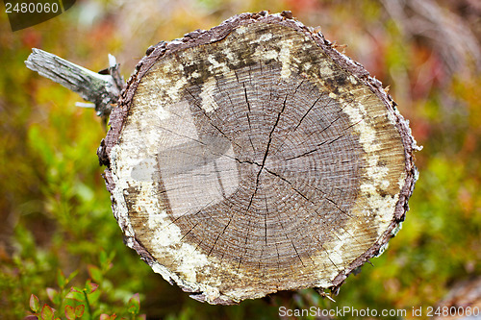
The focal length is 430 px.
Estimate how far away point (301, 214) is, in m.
0.323
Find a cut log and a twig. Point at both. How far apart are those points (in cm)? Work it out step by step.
Cut log: at (257, 161), depth ~ 32.0 cm
Twig: at (81, 79), depth ~ 35.8 cm
Difference in the image plane ~ 16.3 cm
Depth difference = 35.8 - 32.0 = 3.8 cm
Straight-line distance = sqrt(difference in the image plane**2 + depth difference**2) = sqrt(16.3**2 + 3.8**2) = 16.7 cm
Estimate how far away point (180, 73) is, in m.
0.320
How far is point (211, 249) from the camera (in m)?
0.327
